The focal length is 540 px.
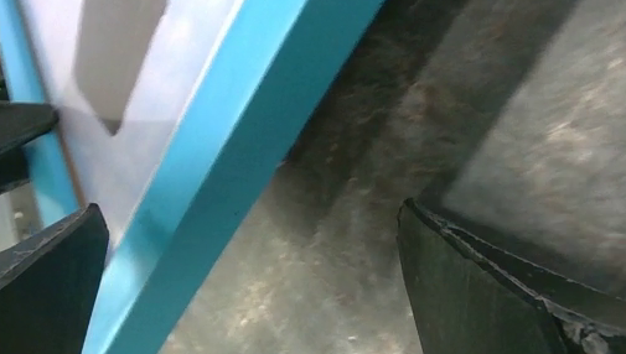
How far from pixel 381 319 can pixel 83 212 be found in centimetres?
9.3

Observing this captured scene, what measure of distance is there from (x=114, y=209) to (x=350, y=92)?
9.1 cm

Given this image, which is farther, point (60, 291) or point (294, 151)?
point (294, 151)

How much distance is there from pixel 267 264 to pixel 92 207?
87 mm

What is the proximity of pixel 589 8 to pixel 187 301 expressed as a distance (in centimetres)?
13.0

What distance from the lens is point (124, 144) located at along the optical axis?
0.186 meters

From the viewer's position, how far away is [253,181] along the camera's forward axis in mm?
142

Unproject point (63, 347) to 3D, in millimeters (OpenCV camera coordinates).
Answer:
(-55, 38, 114)

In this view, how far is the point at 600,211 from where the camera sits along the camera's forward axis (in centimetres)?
12.1

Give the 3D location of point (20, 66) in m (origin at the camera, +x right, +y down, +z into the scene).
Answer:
(-0.155, -0.059, 0.266)

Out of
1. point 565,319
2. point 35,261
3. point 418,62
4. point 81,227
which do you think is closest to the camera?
point 565,319

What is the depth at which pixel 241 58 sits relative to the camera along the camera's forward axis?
5.01 inches

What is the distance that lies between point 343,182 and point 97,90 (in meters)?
0.109

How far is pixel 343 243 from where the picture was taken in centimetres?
17.7

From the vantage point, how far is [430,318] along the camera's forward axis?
4.99 inches

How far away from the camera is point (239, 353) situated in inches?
8.76

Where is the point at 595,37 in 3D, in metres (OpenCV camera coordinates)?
(0.060, -0.030, 0.120)

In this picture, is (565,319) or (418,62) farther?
(418,62)

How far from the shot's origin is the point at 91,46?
0.725ft

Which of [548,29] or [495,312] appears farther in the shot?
[548,29]

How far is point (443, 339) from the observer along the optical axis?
120 millimetres

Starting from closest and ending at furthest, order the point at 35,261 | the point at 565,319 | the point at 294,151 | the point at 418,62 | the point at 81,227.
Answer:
the point at 565,319 < the point at 35,261 < the point at 81,227 < the point at 418,62 < the point at 294,151
